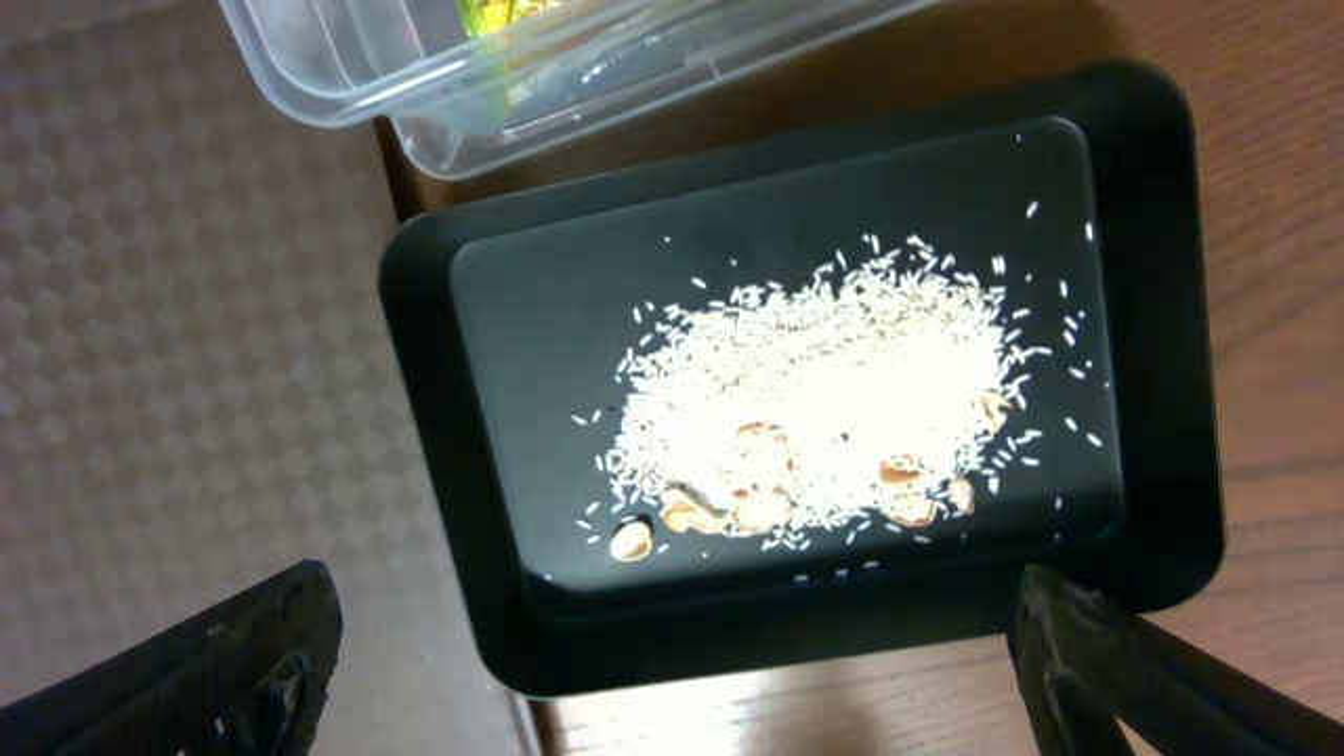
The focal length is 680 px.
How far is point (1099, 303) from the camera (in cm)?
25.5
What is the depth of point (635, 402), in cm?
27.5
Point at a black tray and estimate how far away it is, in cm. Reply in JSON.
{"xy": [519, 271], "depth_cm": 27.0}
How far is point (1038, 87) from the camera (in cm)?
21.9
